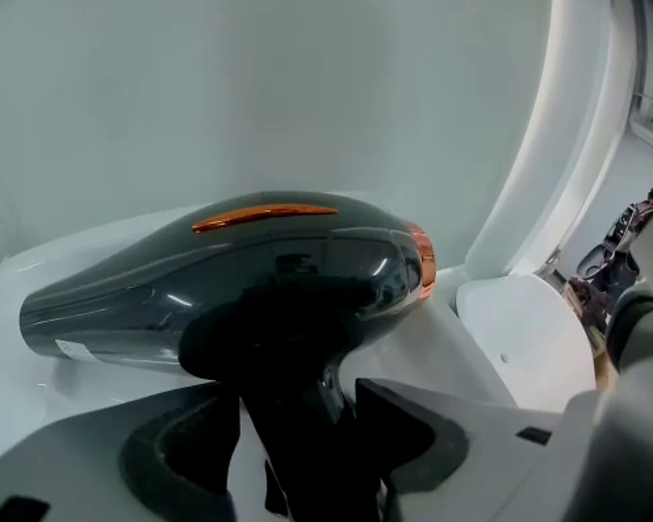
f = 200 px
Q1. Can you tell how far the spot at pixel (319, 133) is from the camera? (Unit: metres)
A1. The spot at pixel (319, 133) sits about 0.284m away.

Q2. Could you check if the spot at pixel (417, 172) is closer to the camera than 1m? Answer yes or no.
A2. Yes.

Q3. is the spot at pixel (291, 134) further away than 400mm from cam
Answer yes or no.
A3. No.

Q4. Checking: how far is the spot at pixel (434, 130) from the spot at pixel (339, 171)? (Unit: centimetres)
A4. Roughly 22.9cm.

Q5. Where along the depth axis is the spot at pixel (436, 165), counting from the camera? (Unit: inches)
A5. It's 16.6in away.

